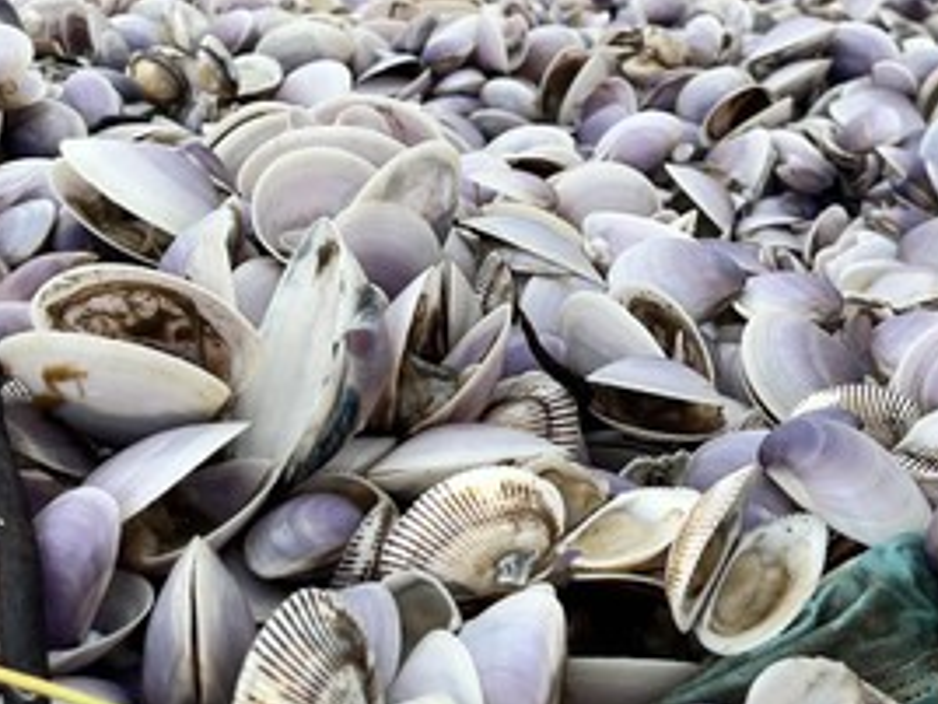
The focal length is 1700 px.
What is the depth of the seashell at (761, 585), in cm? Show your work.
Endpoints: (810, 514), (715, 655)
Physical size ≈ 3.6 cm
Size in the image = sqrt((810 - 715)^2 + (655 - 514)^2) = 170 px
Distance = focal length * physical size / size in the image = 1700 * 3.6 / 170 = 36.0 cm
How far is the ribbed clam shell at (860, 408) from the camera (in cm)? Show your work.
Endpoints: (800, 400), (905, 437)
Physical size ≈ 3.0 cm
Size in the image = sqrt((905 - 800)^2 + (437 - 400)^2) = 111 px
Distance = focal length * physical size / size in the image = 1700 * 3.0 / 111 = 45.9 cm
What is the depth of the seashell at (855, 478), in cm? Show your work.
Endpoints: (772, 428), (922, 533)
Physical size ≈ 4.1 cm
Size in the image = sqrt((922 - 772)^2 + (533 - 428)^2) = 183 px
Distance = focal length * physical size / size in the image = 1700 * 4.1 / 183 = 38.1 cm
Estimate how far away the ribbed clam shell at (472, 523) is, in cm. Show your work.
Endpoints: (384, 535), (565, 535)
Physical size ≈ 3.8 cm
Size in the image = 565 - 384 = 181 px
Distance = focal length * physical size / size in the image = 1700 * 3.8 / 181 = 35.7 cm
